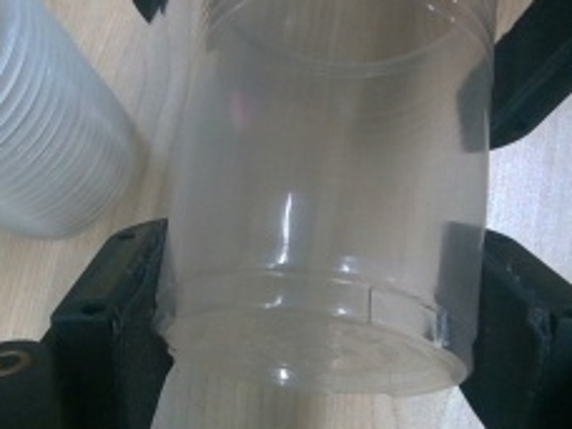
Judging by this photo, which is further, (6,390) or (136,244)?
(136,244)

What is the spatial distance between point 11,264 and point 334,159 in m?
0.181

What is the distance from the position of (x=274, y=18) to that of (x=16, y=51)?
8.5cm

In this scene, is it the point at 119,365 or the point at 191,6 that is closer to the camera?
the point at 119,365

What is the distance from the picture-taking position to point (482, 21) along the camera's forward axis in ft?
0.307

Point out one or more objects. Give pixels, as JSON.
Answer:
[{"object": "clear plastic cup", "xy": [327, 181]}]

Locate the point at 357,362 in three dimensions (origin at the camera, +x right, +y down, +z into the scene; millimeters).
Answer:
(11, 23, 83)

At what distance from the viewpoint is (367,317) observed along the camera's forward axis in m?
0.073

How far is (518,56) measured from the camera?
0.111 meters

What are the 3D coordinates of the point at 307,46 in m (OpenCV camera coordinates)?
(0.003, -0.025, 0.082)

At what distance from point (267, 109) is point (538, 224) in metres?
0.155

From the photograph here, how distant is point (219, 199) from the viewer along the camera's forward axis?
0.265ft

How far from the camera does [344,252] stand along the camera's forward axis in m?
0.074

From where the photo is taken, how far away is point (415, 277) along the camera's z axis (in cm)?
7.7

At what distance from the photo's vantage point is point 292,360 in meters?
0.085

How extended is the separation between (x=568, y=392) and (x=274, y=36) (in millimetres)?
66

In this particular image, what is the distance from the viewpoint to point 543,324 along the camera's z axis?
75 mm

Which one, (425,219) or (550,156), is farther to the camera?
(550,156)
